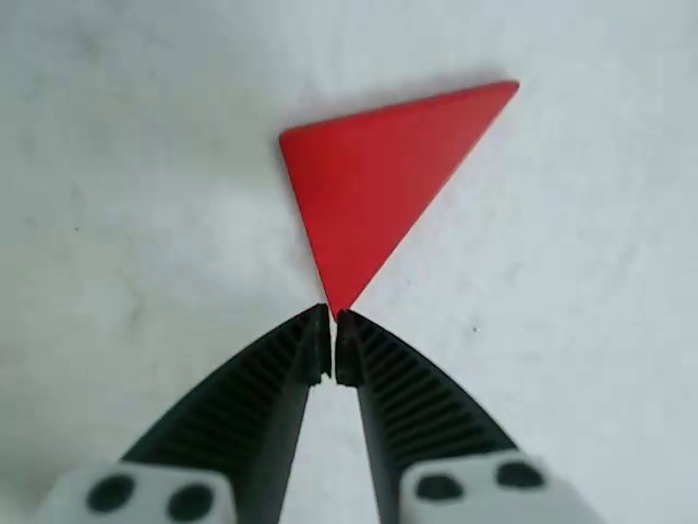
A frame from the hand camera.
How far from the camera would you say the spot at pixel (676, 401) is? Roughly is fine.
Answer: 8 inches.
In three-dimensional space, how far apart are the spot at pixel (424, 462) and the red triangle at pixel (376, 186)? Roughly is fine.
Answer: 4 inches.
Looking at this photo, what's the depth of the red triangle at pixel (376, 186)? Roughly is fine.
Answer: 6 inches.
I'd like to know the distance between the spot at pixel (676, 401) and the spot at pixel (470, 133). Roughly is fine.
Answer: 5 inches.
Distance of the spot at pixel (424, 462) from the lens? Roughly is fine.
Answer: 3 inches.
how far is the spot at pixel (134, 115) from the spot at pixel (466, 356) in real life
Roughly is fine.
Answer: 6 inches.
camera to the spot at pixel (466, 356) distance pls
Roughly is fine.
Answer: 8 inches.
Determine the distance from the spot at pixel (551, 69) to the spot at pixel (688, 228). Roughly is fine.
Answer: 3 inches.
